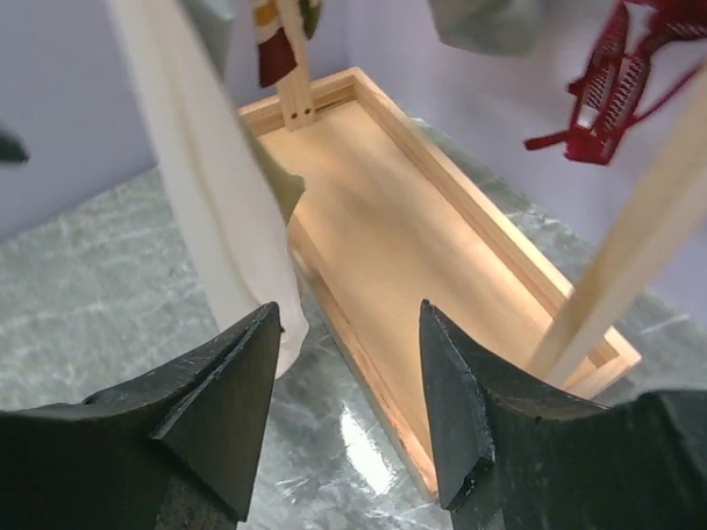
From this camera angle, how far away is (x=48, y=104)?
1.879 ft

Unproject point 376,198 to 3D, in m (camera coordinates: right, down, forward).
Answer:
(0.031, -0.091, 0.621)

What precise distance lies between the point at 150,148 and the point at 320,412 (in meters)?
0.475

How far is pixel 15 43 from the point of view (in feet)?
1.695

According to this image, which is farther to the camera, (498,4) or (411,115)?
(411,115)

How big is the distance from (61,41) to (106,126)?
0.117 metres

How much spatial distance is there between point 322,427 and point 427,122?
0.484 m

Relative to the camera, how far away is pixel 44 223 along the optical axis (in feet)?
2.128

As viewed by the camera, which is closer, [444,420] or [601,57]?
[444,420]

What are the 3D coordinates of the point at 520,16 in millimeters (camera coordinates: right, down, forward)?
(166, -247, 443)

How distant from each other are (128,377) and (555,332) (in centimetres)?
44.3

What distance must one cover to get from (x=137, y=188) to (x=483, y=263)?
0.501 m

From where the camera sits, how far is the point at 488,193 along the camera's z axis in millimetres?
618

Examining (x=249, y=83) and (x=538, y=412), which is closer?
(x=538, y=412)

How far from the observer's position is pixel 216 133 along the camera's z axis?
0.814 ft

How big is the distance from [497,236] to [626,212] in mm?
342

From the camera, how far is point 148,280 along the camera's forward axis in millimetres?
578

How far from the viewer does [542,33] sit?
46.8 centimetres

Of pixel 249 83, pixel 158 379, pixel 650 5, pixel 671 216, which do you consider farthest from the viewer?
pixel 249 83

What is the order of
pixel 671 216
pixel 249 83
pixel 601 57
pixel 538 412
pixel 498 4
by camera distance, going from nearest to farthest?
pixel 538 412 < pixel 671 216 < pixel 601 57 < pixel 498 4 < pixel 249 83

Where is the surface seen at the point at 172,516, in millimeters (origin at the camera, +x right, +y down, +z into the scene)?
(-29, 40, 74)

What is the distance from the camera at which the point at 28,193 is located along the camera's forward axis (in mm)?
627

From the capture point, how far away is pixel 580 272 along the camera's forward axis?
0.538m
